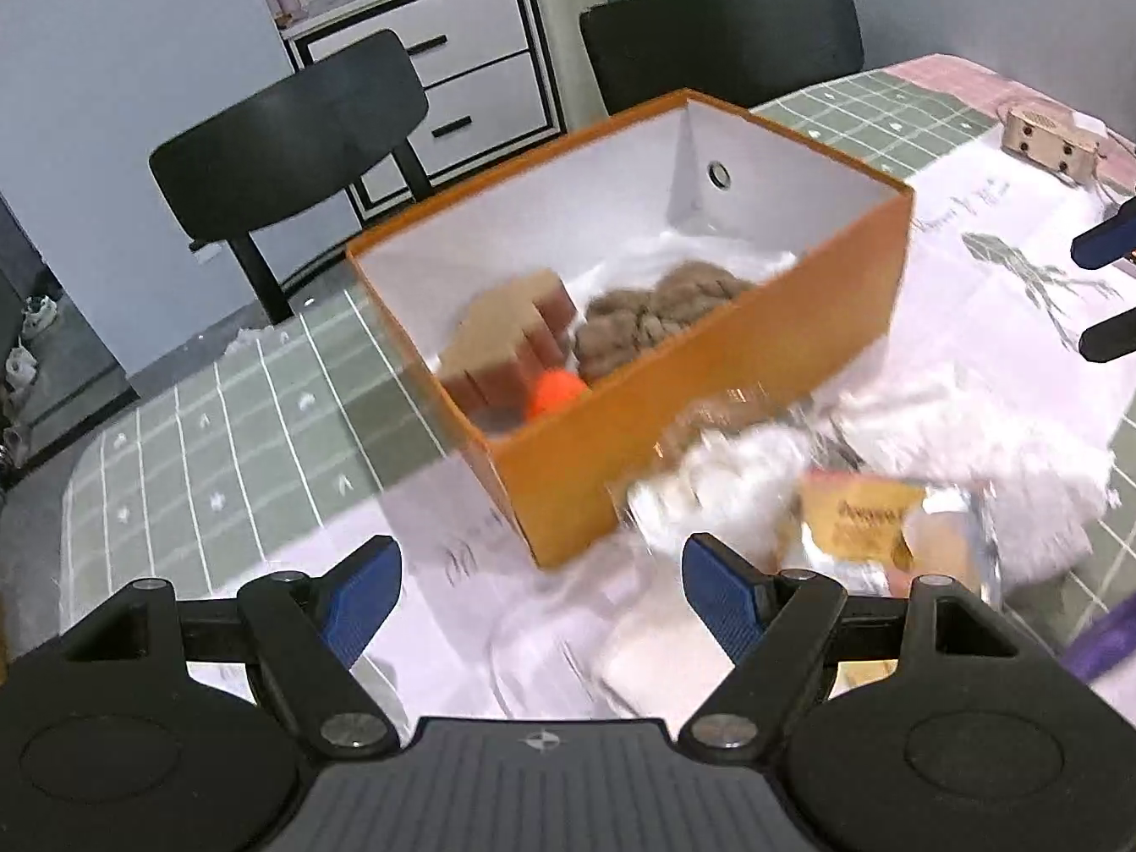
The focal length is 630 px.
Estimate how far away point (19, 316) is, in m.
2.36
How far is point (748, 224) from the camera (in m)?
0.49
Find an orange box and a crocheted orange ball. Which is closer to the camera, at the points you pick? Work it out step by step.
Orange box: pixel (633, 176), depth ≈ 47.7 cm
Crocheted orange ball: pixel (549, 386), depth ≈ 37.7 cm
Compare the depths: 37.7 < 47.7
Closer: crocheted orange ball
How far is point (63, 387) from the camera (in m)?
1.99
